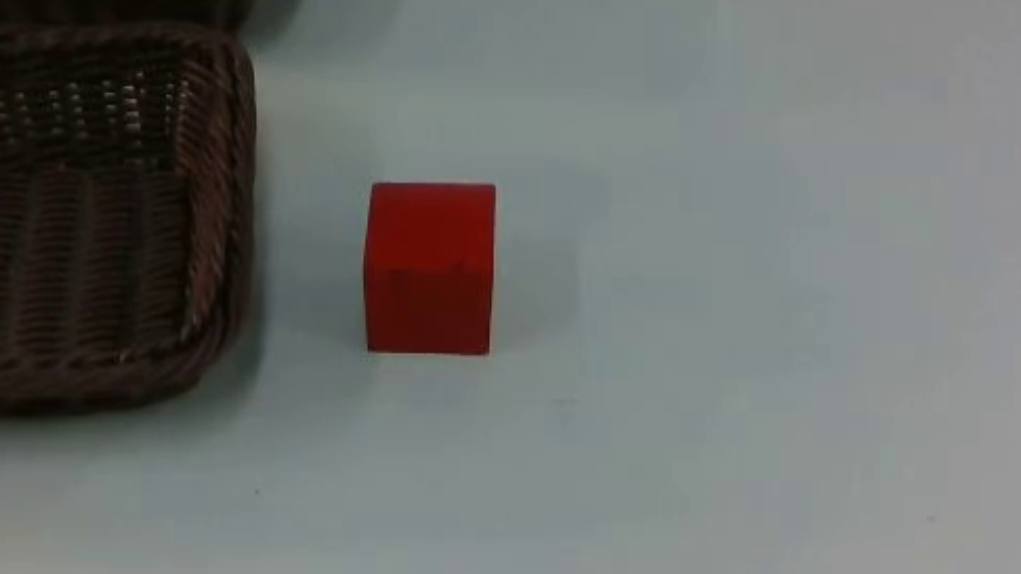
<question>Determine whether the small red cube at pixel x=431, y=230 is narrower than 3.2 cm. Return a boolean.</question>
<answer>false</answer>
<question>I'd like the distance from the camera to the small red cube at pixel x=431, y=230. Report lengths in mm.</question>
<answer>481</answer>
